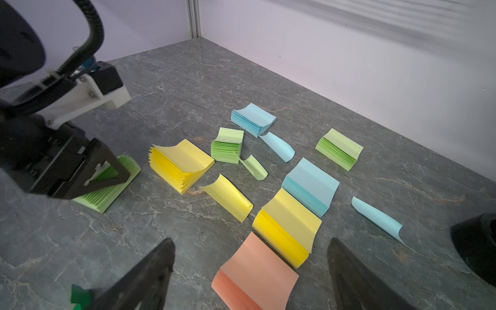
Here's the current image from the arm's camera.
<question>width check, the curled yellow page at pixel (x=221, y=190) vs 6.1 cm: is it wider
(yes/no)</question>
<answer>no</answer>
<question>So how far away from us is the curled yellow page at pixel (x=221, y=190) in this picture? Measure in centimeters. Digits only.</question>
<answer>28.9</answer>
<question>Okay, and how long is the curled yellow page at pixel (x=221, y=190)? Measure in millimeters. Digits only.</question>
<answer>76</answer>
